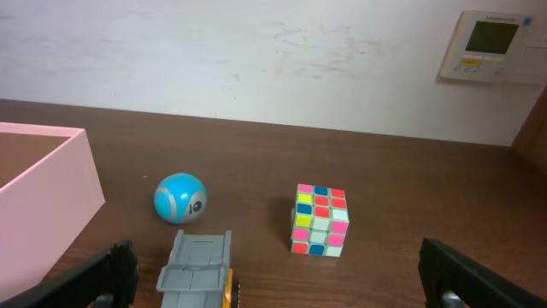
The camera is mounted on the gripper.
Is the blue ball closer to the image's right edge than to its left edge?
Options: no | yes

no

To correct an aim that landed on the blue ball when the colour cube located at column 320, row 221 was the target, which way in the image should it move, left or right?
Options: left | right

right

